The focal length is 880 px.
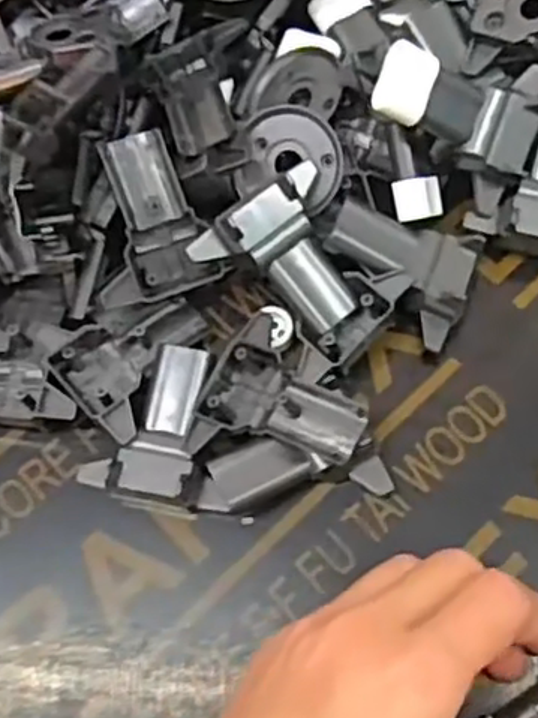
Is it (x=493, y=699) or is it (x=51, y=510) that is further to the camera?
(x=51, y=510)

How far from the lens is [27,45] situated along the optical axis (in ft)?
1.13

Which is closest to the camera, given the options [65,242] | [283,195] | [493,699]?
[493,699]

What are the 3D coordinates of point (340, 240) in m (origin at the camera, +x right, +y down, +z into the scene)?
(0.027, -0.044, 0.327)

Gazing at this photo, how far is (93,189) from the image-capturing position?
344 millimetres

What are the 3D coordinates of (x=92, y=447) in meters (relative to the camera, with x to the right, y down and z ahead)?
(-0.067, 0.034, 0.344)

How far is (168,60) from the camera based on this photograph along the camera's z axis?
14.34 inches

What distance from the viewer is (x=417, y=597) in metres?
0.26

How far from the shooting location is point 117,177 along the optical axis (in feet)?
1.10

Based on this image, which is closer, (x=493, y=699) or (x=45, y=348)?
(x=493, y=699)

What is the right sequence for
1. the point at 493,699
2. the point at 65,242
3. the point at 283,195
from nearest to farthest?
1. the point at 493,699
2. the point at 283,195
3. the point at 65,242

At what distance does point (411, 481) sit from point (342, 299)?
0.238 ft

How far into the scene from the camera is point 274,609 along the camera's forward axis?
31.4 centimetres

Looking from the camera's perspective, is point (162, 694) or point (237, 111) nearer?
point (162, 694)

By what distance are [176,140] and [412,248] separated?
3.83 inches

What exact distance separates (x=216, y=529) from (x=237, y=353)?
0.07 metres

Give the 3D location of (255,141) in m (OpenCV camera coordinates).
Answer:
(-0.005, -0.084, 0.345)

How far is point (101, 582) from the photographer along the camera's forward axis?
324 millimetres

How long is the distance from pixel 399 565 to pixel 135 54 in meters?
0.23

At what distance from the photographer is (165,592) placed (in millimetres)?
320

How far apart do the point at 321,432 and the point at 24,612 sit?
0.12m

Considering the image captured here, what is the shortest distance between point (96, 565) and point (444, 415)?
13.9 centimetres

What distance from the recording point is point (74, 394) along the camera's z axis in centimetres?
33.4
